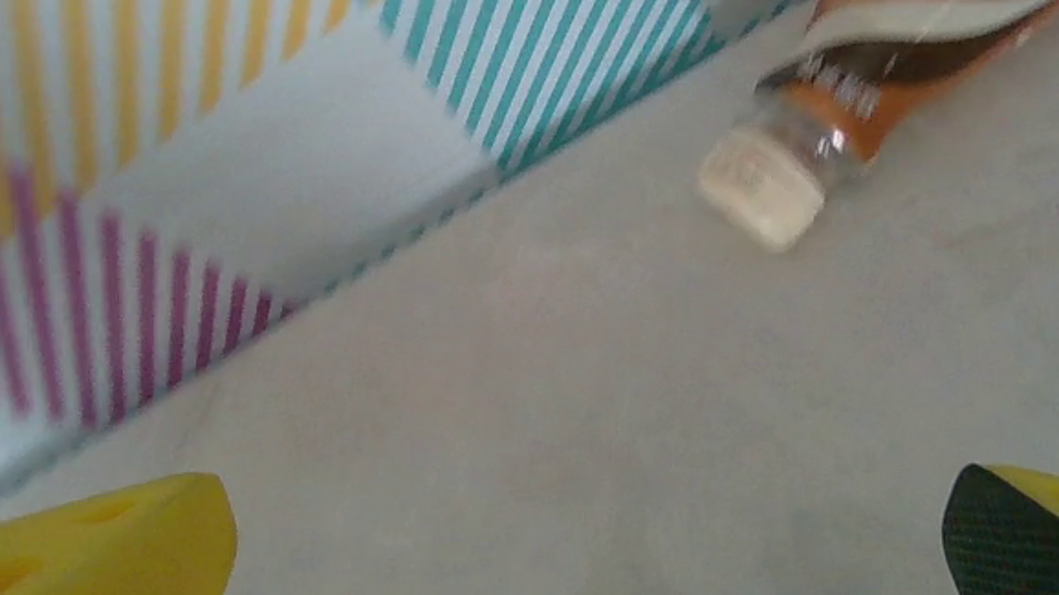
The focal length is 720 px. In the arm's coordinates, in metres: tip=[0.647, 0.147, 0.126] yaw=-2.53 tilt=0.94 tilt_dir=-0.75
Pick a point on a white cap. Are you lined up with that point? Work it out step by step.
White cap: pixel (752, 178)
Going straight down, the gripper lands at: (696, 544)
Error right in the picture: about 0.025 m
Error up in the picture: about 0.084 m
Picture right, in the arm's axes = (cos(yaw), sin(yaw)) = (cos(-2.53), sin(-2.53)) = (-0.819, -0.574)
Picture up, in the arm's axes = (-sin(yaw), cos(yaw)) = (0.574, -0.819)
Move = error right * picture right + error up * picture up = 0.025 * (-0.819, -0.574) + 0.084 * (0.574, -0.819) = (0.028, -0.083) m
Target = tip + move = (0.647, 0.147) + (0.028, -0.083) = (0.675, 0.064) m
Distance to move = sqrt(0.028^2 + (-0.083)^2) = 0.088 m
Lined up (within 0.02 m)? 0.088 >= 0.02, so no
